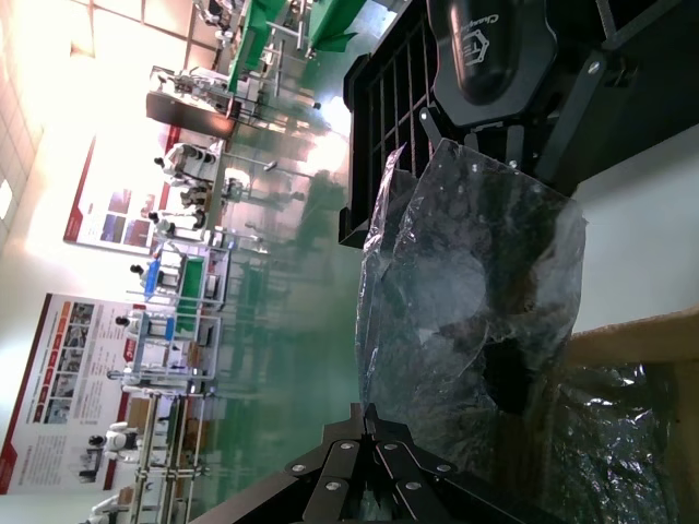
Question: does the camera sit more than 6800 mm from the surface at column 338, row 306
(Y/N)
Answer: N.

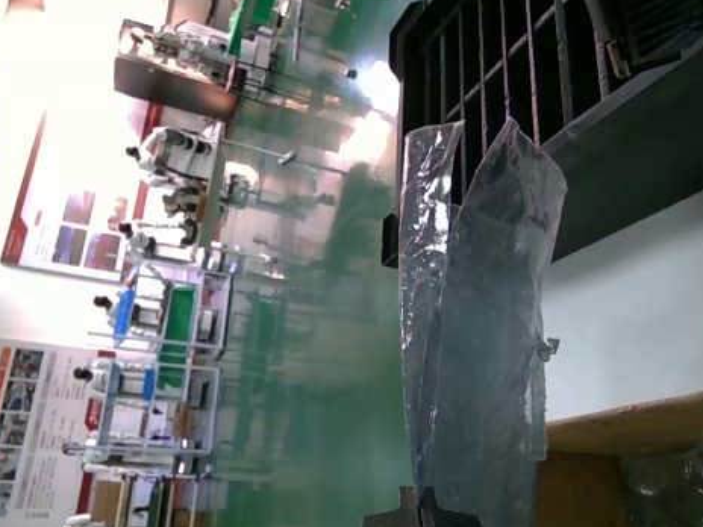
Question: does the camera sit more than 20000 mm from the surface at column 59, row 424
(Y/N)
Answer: N.

